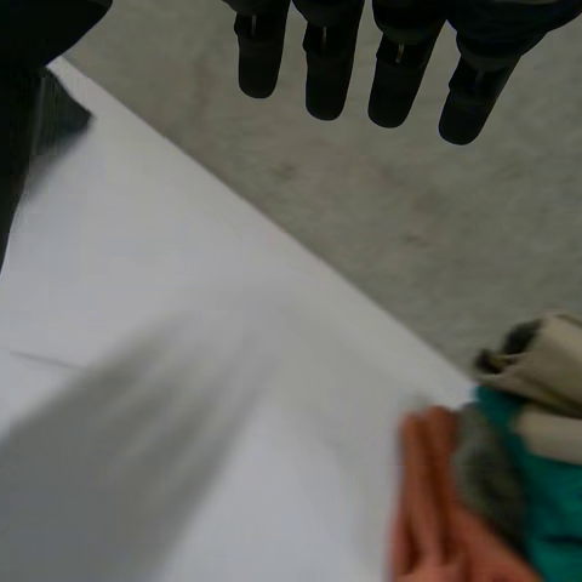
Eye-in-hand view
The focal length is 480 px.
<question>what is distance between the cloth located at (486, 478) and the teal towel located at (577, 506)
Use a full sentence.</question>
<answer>The distance of the cloth located at (486, 478) from the teal towel located at (577, 506) is about 5.4 cm.</answer>
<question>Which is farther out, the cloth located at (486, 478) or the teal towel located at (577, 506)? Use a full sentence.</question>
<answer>Of the cloth located at (486, 478) and the teal towel located at (577, 506), the one with the larger depth is the cloth.</answer>
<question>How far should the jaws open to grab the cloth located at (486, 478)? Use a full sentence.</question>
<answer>A gripper closing on the cloth located at (486, 478) needs an opening of about 3.7 cm.</answer>
